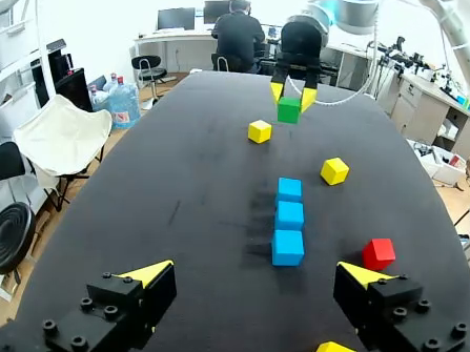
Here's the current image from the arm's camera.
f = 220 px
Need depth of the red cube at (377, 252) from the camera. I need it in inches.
Approximately 8.8 in.
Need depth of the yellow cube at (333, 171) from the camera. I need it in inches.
Approximately 12.9 in.
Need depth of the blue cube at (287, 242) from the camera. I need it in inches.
Approximately 9.1 in.
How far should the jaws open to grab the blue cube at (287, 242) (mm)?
Just about 33 mm.
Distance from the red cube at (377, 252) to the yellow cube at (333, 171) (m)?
approx 0.146 m
